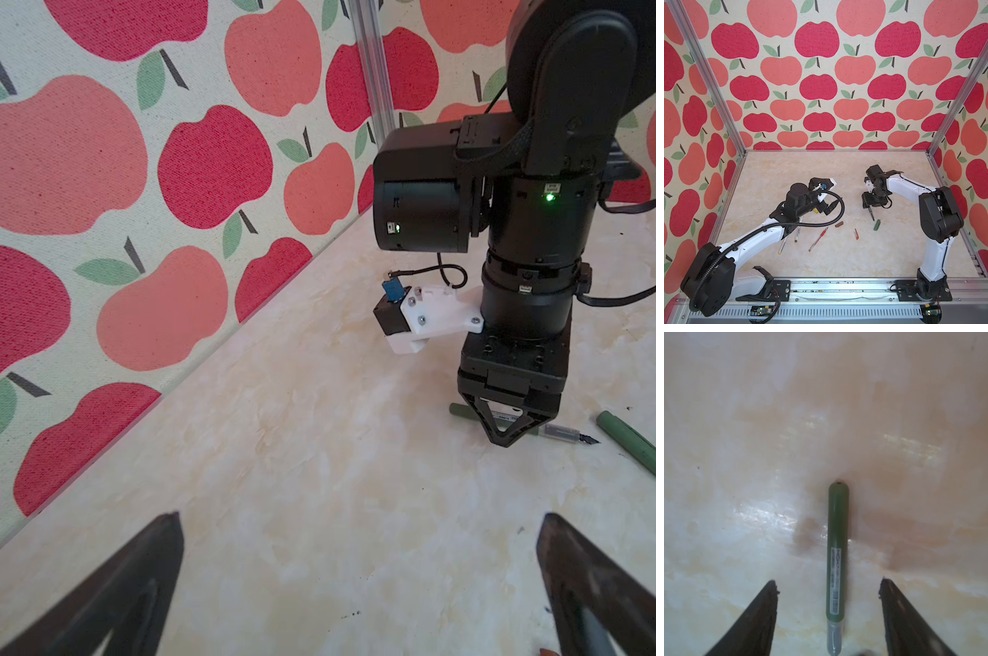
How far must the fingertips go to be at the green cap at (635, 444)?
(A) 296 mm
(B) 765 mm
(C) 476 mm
(A) 296 mm
